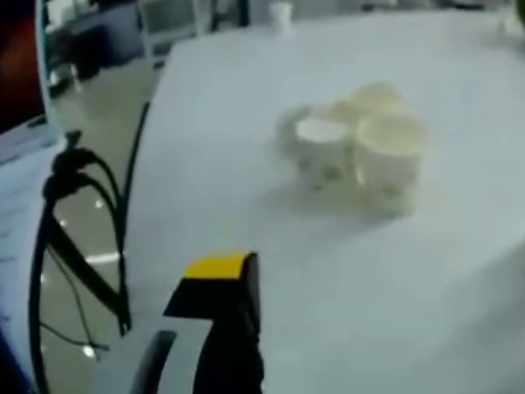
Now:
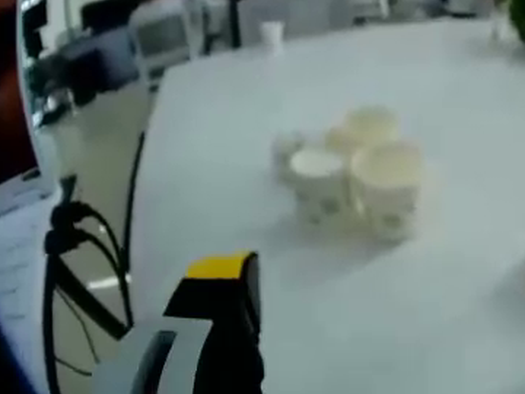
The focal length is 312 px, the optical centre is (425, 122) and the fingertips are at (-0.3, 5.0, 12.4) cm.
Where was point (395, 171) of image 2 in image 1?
[399, 141]
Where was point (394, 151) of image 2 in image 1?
[399, 122]
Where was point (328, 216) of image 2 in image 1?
[330, 183]
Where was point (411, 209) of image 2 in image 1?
[412, 181]
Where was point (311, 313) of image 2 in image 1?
[307, 279]
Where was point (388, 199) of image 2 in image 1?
[392, 166]
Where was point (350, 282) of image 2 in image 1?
[349, 253]
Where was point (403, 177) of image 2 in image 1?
[406, 147]
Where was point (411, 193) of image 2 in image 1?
[414, 163]
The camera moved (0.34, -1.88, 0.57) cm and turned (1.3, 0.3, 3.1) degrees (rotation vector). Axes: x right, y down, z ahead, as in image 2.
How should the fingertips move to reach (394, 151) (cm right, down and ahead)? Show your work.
In image 1: (399, 122)
Lens distortion: small
Corrected for the turn = (399, 122) rotated by (-1.3, -0.3, -3.1) degrees = (398, 131)
Disparity in y = 131 - 151 = -20 px
Pixels from centre = 131 - 122 = 9 px
Depth = (focal length · move down - pixels from centre · move ahead) / disparity = (312 · (-1.88) - 9 · 0.57) / (-20) = (-586.56 - 5.13) / (-20) = -591.69 / (-20) = 29.6 cm
Right of the camera = (x - centre x) · depth / focal length = (394 - 425) · 29.6 / 312 = -2.9 cm
Down from the camera = (y - centre y) · depth / focal length = (151 - 122) · 29.6 / 312 = 2.8 cm
Offset = (right, down, depth) - fingertips = (-2.9, 2.8, 29.6) - (-0.3, 5.0, 12.4) = (-2.6, -2.2, 17.2) cm
Between the fingers? no
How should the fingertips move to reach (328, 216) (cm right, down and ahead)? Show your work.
In image 1: (330, 183)
Lens distortion: too large to triangulate
Depth by eye ≈ 27.9 cm
Right of the camera ≈ -9.3 cm
Down from the camera ≈ 9.0 cm
Offset = (right, down, depth) - fingertips = (-9.3, 9.0, 27.9) - (-0.3, 5.0, 12.4) = (-9.0, 4.0, 15.5) cm
Between the fingers? no
